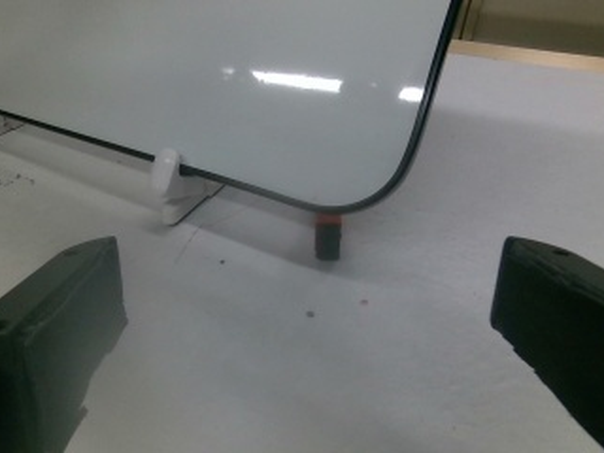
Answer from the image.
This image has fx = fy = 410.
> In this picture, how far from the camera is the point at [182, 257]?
17.8 centimetres.
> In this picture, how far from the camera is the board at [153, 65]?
18.6 centimetres.
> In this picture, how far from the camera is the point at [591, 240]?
19.2 centimetres.
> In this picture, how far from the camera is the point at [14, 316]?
5.7 centimetres.
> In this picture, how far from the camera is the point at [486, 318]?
15.9 centimetres.
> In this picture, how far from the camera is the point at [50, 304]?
6.2 centimetres.
